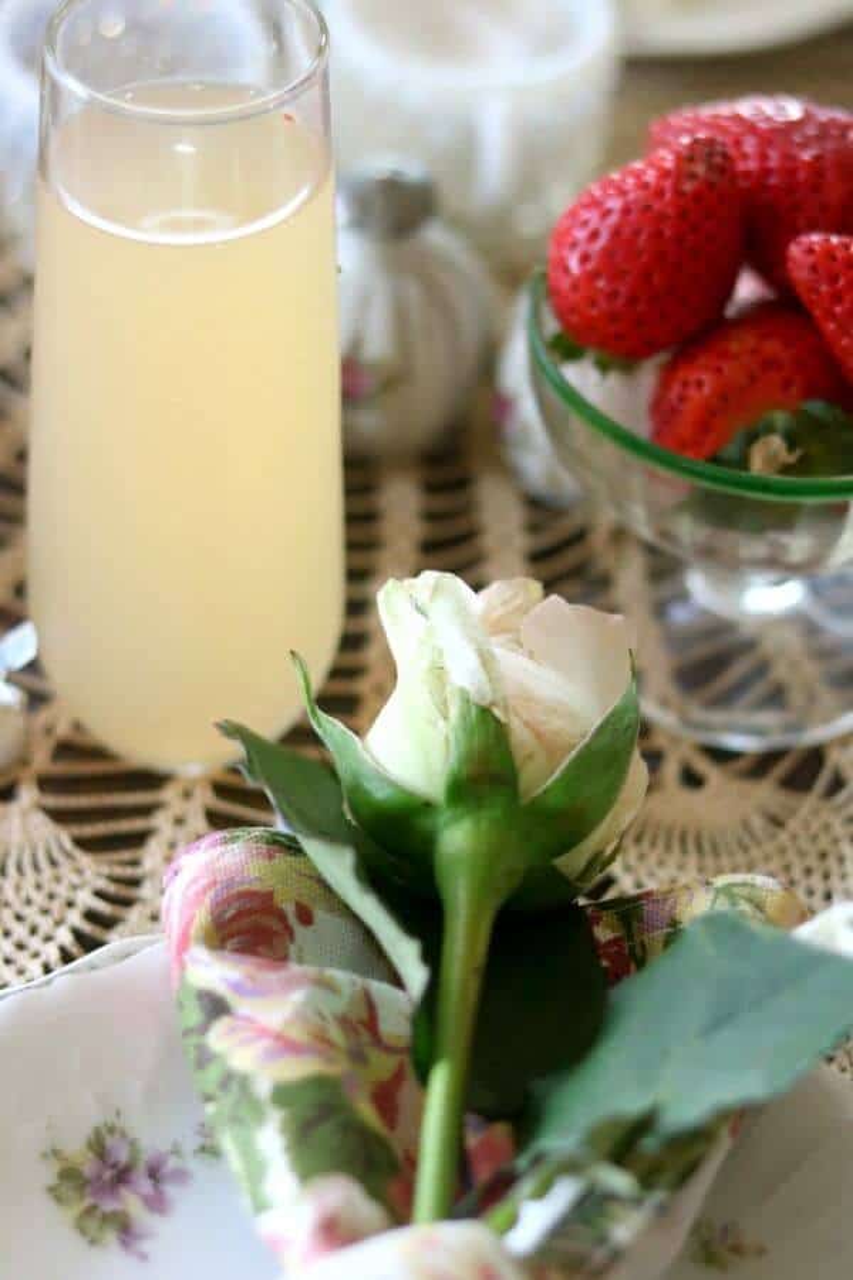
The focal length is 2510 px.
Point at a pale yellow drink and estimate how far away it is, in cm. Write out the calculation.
Pixel: (184, 427)
Edge pixels: (178, 763), (189, 86)
Apparent span = √((189 − 178)² + (763 − 86)²) = 677 px
Real span ≈ 12.4 cm
Distance from the camera = focal length × real span ÷ apparent span = 2510 × 12.4 ÷ 677 = 46.0 cm
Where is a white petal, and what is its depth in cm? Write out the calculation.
Pixel: (430, 677)
Edge pixels: (415, 791), (444, 575)
Apparent span = √((444 − 415)² + (791 − 575)²) = 218 px
Real span ≈ 3.3 cm
Distance from the camera = focal length × real span ÷ apparent span = 2510 × 3.3 ÷ 218 = 38.0 cm
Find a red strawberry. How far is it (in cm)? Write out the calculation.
Pixel: (650, 252)
Edge pixels: (579, 343), (727, 152)
Apparent span = √((727 − 579)² + (343 − 152)²) = 242 px
Real span ≈ 4.7 cm
Distance from the camera = focal length × real span ÷ apparent span = 2510 × 4.7 ÷ 242 = 48.7 cm
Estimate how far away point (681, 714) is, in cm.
54.1
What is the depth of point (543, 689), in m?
0.384
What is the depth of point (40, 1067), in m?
0.404
